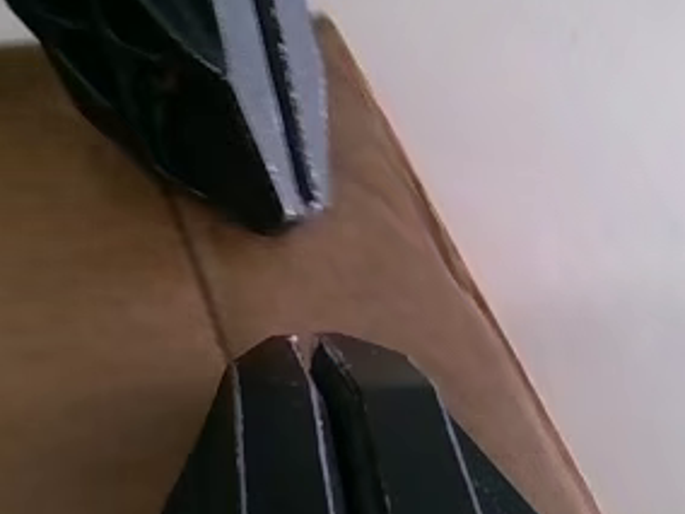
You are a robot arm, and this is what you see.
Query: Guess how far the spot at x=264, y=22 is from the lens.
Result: approx. 116 millimeters
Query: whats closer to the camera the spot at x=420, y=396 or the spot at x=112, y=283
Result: the spot at x=420, y=396
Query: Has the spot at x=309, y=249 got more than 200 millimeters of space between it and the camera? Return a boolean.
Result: false
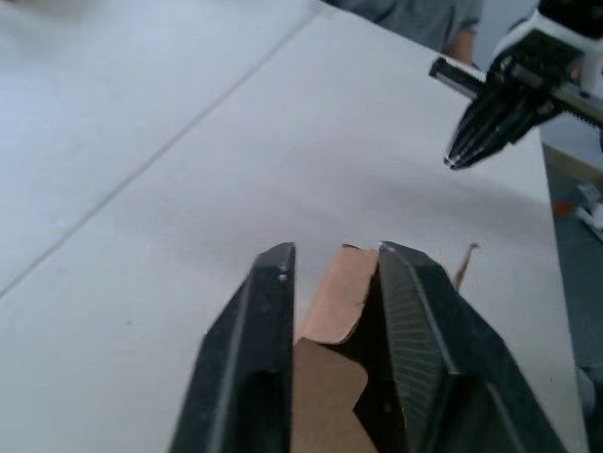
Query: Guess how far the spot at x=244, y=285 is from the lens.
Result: approx. 77 millimeters
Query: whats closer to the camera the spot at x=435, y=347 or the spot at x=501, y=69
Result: the spot at x=435, y=347
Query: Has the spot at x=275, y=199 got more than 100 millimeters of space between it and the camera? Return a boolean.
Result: true
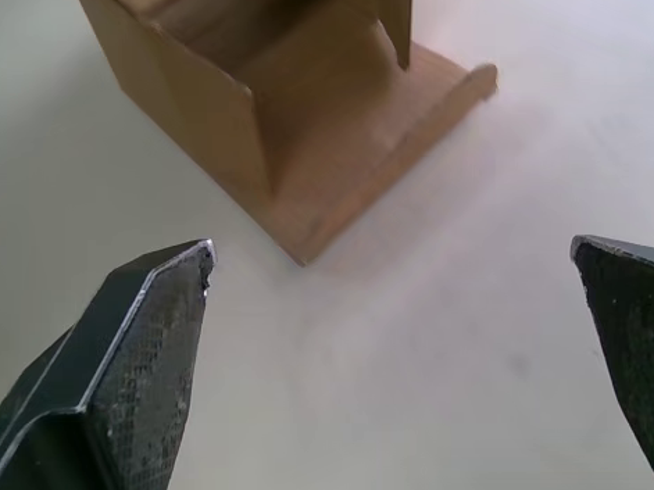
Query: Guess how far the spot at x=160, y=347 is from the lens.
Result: approx. 77 millimeters
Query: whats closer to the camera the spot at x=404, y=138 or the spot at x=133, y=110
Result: the spot at x=404, y=138
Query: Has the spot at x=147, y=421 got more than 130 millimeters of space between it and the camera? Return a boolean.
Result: false
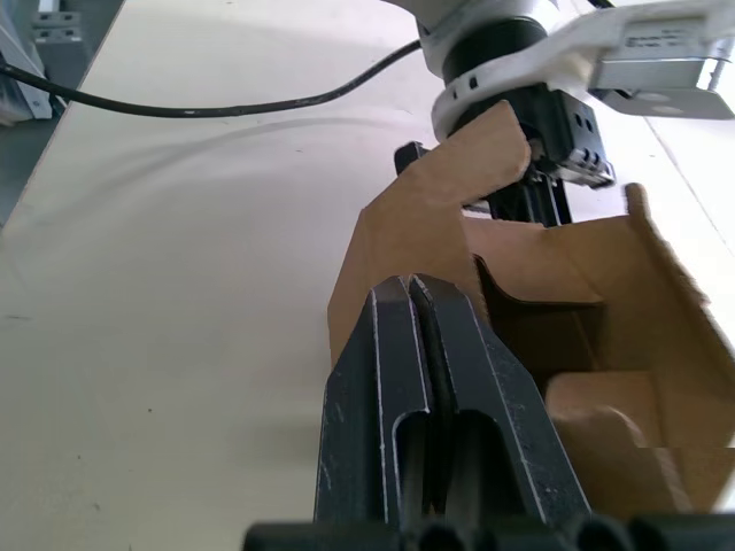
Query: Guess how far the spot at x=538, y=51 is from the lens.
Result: approx. 151 millimeters
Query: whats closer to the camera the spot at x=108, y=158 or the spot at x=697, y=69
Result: the spot at x=697, y=69
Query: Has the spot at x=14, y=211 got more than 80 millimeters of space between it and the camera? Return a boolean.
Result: true
